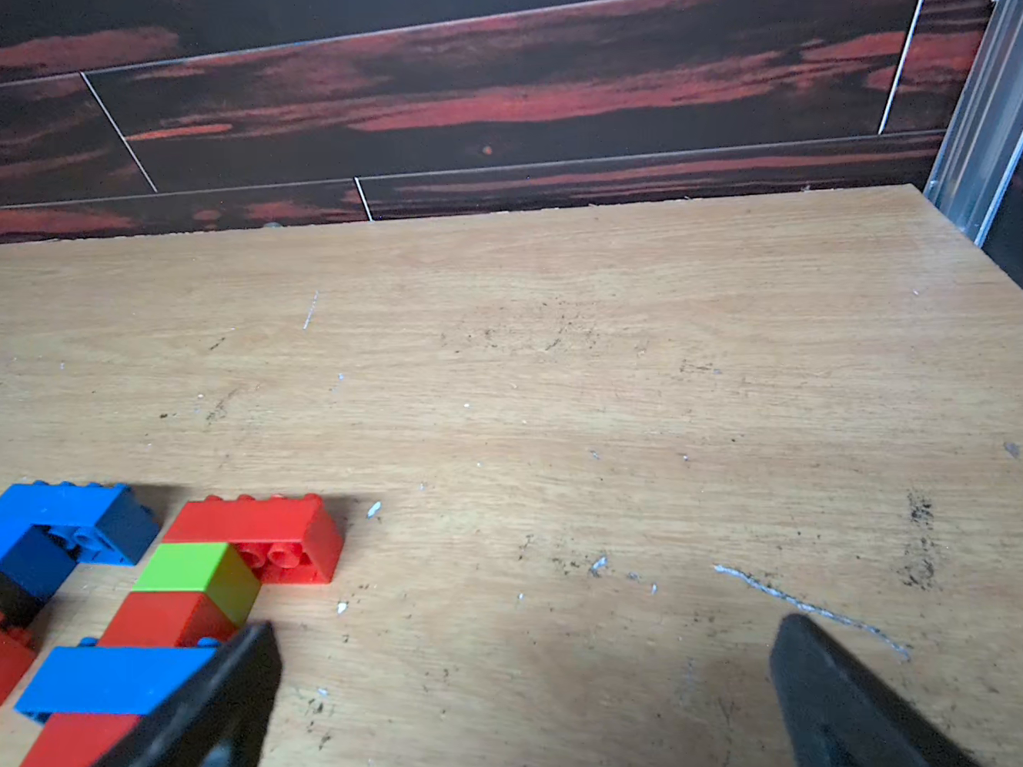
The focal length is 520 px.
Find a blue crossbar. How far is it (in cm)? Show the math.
Position in the image: (108, 678)
Endpoints: (113, 646), (118, 714)
Size in pixels = sqrt((118 - 113)**2 + (714 - 646)**2) = 68 px
Physical size ~ 2.2 cm
Depth = focal length * physical size / size in pixels = 520 * 2.2 / 68 = 16.8 cm
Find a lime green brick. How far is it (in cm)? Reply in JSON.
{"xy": [196, 567], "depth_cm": 20.1}
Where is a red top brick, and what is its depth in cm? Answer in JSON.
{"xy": [259, 527], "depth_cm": 21.1}
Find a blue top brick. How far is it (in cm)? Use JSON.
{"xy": [44, 507], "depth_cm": 23.7}
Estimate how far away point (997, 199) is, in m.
0.373
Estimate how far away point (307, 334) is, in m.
0.369
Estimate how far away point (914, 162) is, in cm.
40.9
